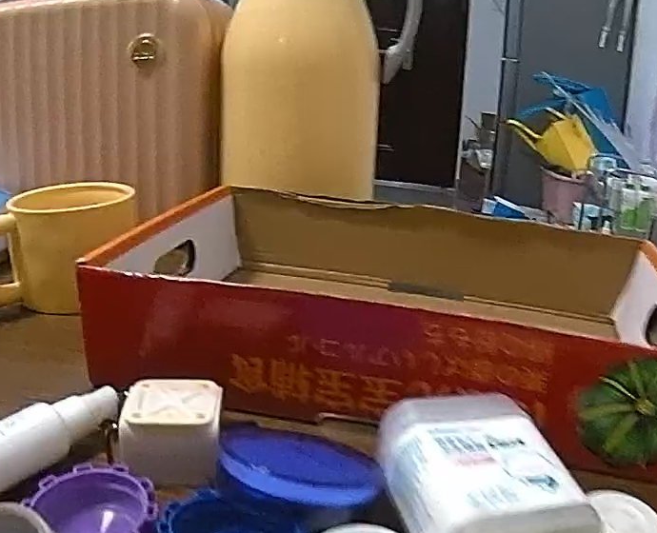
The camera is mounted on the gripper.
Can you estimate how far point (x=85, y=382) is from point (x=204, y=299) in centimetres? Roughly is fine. 10 centimetres
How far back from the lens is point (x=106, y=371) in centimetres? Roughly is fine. 37 centimetres
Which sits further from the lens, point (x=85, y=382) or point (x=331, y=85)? Point (x=331, y=85)
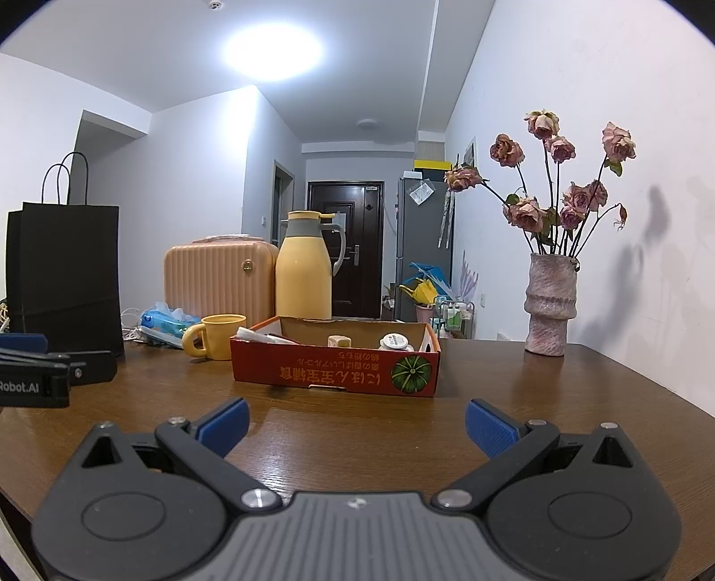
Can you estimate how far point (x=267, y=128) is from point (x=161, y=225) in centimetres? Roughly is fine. 157 centimetres
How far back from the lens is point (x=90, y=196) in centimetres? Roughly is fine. 294 centimetres
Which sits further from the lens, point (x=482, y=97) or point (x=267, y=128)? Point (x=267, y=128)
